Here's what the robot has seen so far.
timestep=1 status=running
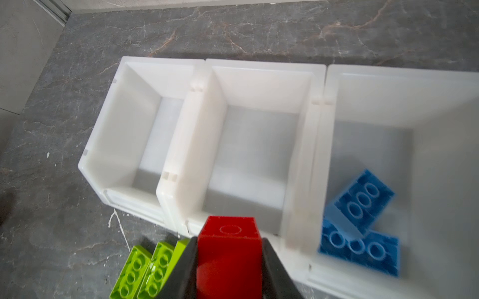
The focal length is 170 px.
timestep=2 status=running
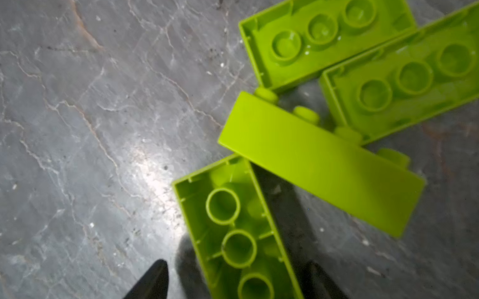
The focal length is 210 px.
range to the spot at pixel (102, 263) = 0.109 meters
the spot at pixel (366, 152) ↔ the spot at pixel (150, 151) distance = 0.095 meters
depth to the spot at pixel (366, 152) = 0.066 meters
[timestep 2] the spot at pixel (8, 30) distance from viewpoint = 0.123 meters
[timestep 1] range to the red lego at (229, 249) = 0.081 meters
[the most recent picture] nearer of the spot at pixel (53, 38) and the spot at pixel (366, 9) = the spot at pixel (366, 9)
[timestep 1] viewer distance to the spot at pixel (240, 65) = 0.169 meters
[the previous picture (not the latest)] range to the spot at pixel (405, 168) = 0.179 meters
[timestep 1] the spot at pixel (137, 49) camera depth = 0.335 meters
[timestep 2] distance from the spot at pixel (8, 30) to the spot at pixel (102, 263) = 0.139 meters
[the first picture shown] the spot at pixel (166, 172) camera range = 0.159 meters
